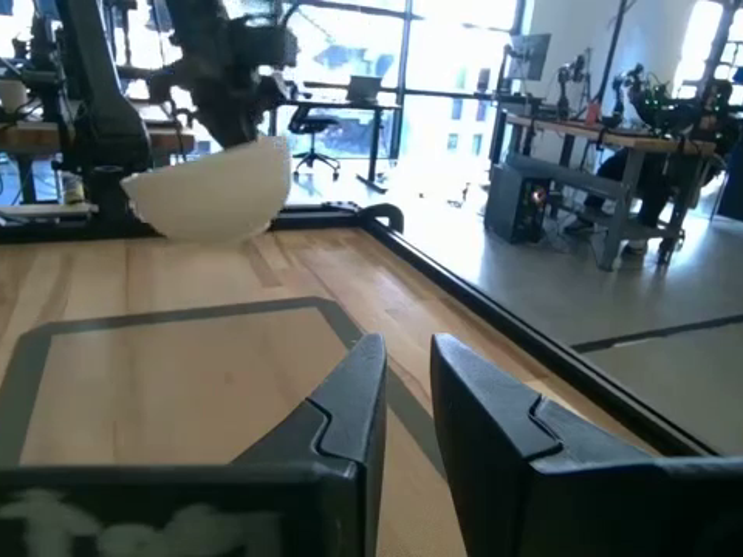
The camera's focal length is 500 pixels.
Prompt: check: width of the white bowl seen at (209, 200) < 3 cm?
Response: nope

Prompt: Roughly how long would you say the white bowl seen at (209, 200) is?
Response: 12.0 cm

